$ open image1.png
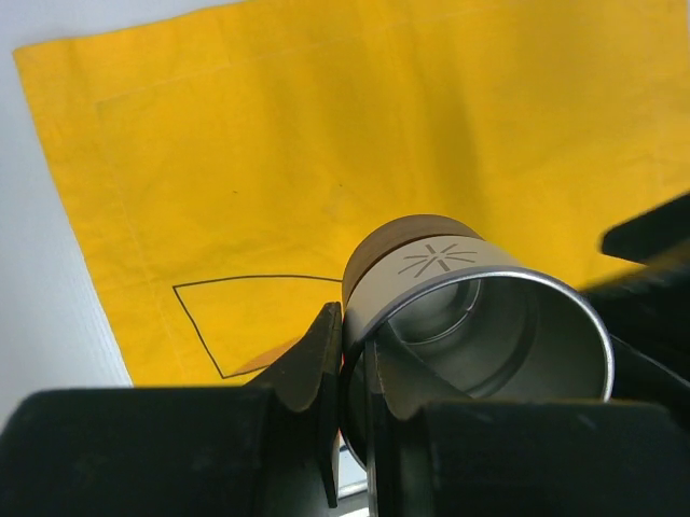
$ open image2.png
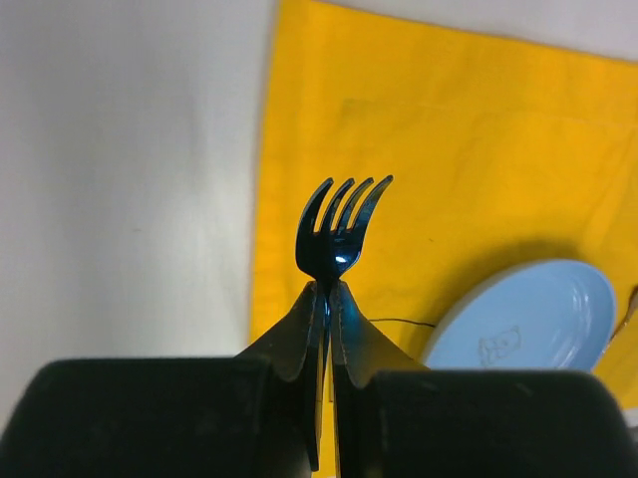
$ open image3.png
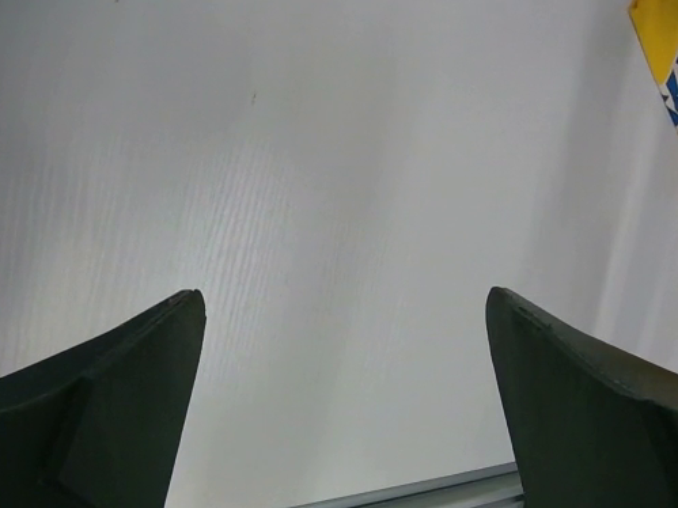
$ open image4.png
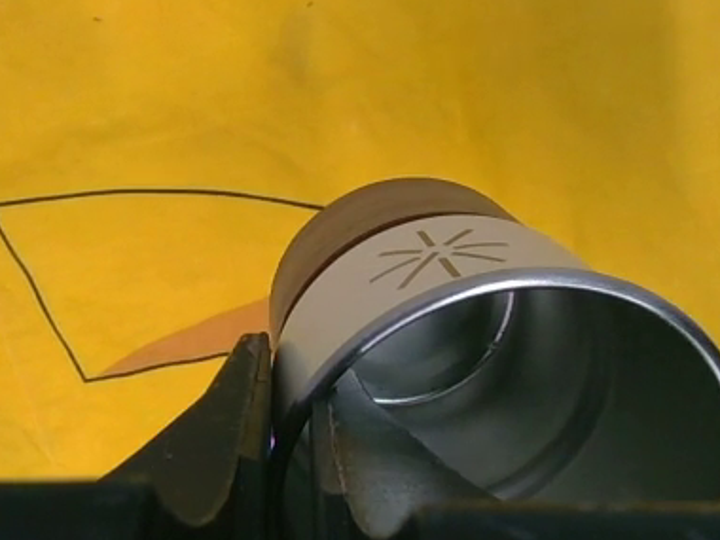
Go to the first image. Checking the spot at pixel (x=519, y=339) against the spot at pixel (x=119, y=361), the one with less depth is the spot at pixel (x=519, y=339).
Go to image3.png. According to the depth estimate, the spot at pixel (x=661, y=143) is 56.9 cm from the camera.
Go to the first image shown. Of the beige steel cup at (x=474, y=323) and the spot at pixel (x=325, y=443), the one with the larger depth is the beige steel cup at (x=474, y=323).
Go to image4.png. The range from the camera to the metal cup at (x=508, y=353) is 18.0 cm.
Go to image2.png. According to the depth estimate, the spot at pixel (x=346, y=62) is 21.2 cm from the camera.
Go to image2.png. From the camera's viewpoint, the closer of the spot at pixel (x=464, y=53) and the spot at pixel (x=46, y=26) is the spot at pixel (x=46, y=26).
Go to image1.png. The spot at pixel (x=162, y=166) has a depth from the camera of 32.9 cm.
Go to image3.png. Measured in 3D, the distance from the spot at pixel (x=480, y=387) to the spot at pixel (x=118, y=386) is 43.4 cm.
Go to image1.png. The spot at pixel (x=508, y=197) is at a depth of 36.9 cm.
